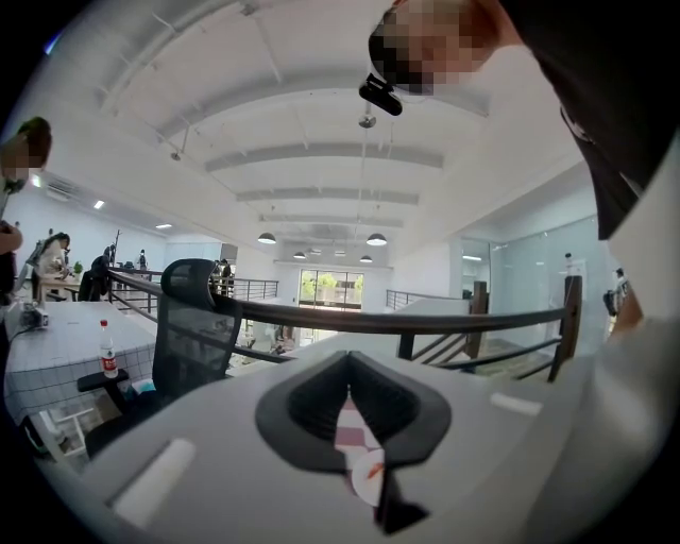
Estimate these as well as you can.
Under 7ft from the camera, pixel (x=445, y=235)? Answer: Nope
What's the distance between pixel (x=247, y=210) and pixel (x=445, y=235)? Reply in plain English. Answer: The estimated distance from pixel (x=445, y=235) to pixel (x=247, y=210) is 18.7ft.
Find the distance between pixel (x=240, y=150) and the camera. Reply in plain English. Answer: The camera sees pixel (x=240, y=150) at a depth of 8.4ft.
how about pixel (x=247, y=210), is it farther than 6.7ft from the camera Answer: Yep
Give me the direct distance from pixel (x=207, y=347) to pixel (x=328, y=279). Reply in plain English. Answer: The actual distance between pixel (x=207, y=347) and pixel (x=328, y=279) is close to 16.6ft.
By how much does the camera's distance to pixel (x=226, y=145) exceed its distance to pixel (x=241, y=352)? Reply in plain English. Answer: Measured from the camera, pixel (x=226, y=145) sits behind pixel (x=241, y=352) by 5.6ft.
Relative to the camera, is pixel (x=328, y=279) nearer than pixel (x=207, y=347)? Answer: Nope
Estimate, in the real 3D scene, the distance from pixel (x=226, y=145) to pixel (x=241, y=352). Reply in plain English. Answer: distance from pixel (x=226, y=145) to pixel (x=241, y=352) is roughly 12.8ft
